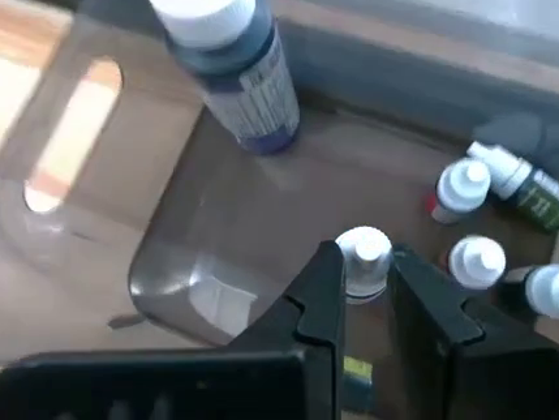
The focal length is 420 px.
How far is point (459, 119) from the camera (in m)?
0.188
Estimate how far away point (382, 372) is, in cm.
17.5
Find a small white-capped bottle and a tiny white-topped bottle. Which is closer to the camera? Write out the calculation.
Small white-capped bottle: at (365, 244), depth ≈ 9.8 cm
Tiny white-topped bottle: at (474, 256), depth ≈ 14.0 cm
Comparison: 9.8 < 14.0
Answer: small white-capped bottle
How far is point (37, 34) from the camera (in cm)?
22.6
